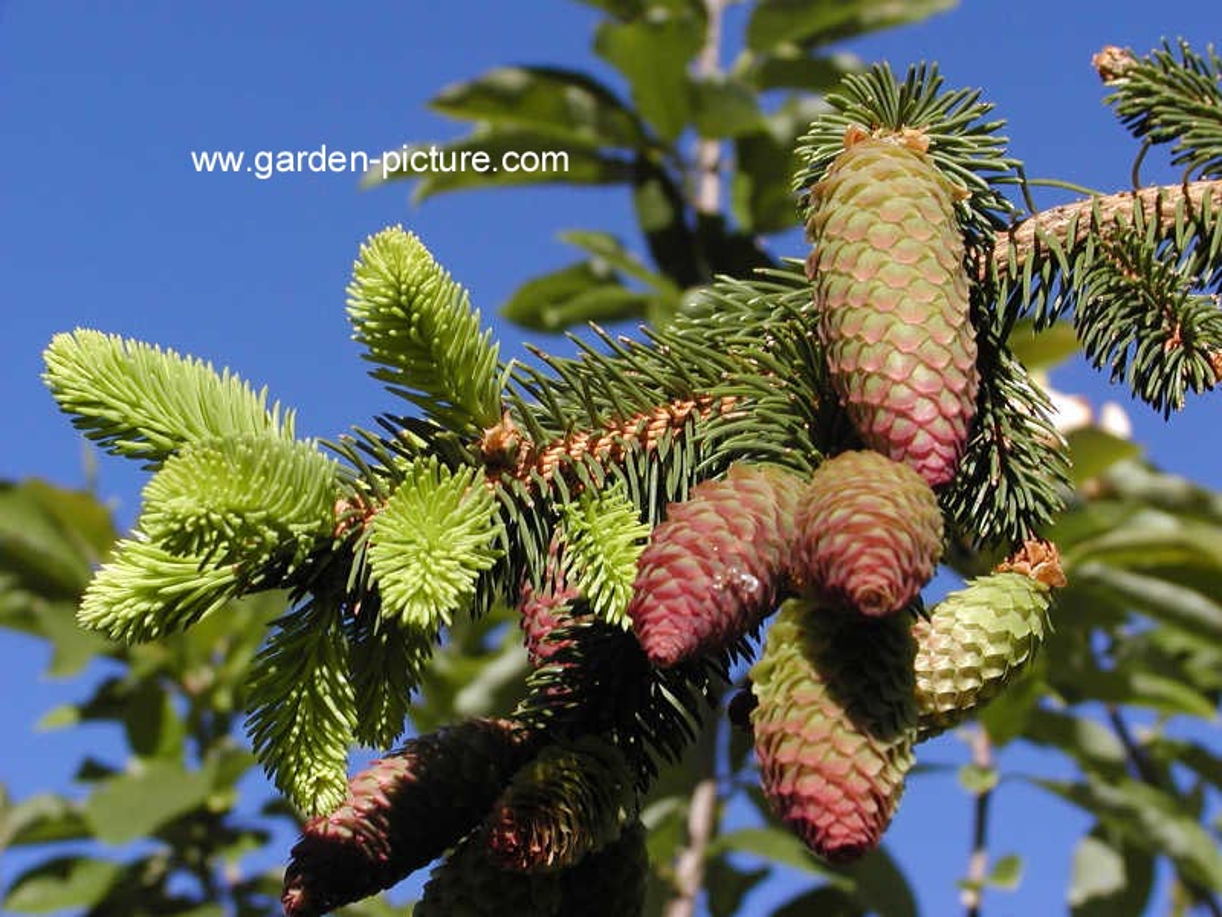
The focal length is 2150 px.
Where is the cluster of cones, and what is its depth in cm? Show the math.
Location: (854, 520)
Endpoints: (817, 850), (903, 135)
Size in the image = √((903 - 817)² + (850 - 135)²) = 720 px
Real size ≈ 16.0 cm
Depth = focal length × real size / size in the image = 2150 × 16.0 / 720 = 47.8 cm
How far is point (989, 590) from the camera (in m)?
0.526
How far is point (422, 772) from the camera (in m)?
0.523
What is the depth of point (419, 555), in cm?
47.8
